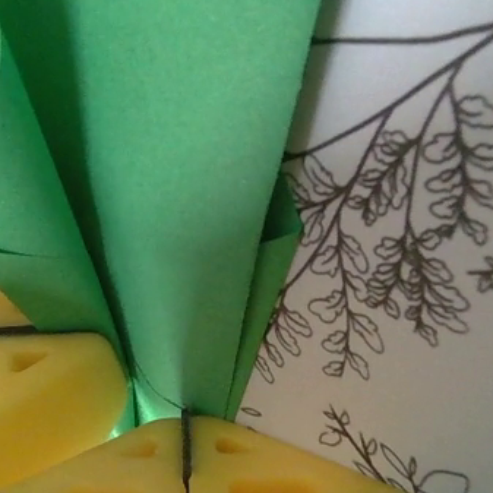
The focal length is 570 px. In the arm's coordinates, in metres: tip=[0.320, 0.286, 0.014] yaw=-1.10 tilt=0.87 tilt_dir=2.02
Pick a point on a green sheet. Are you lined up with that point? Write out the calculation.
Green sheet: at (151, 0)
Spot straight below the gripper: (199, 435)
Error right in the picture ~ 0.001 m
Error up in the picture ~ 0.068 m
Picture right, in the arm's axes = (cos(yaw), sin(yaw)) = (cos(-1.10), sin(-1.10)) = (0.454, -0.891)
Picture up, in the arm's axes = (-sin(yaw), cos(yaw)) = (0.891, 0.454)
Move = error right * picture right + error up * picture up = 0.001 * (0.454, -0.891) + 0.068 * (0.891, 0.454) = (0.061, 0.030) m
New position = tip + move = (0.320, 0.286) + (0.061, 0.030) = (0.381, 0.316) m
Distance to move = sqrt(0.061**2 + 0.030**2) = 0.068 m
Lined up (within 0.02 m)? 0.068 >= 0.02, so no
